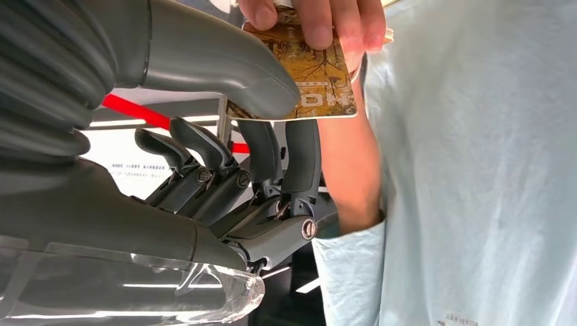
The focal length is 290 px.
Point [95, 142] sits 334 cm from the camera.
